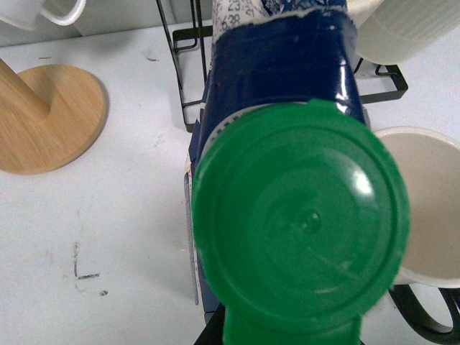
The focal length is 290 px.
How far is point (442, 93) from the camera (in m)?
0.298
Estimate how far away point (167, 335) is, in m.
0.205
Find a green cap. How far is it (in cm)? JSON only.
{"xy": [302, 230], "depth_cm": 5.5}
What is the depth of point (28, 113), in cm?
26.1
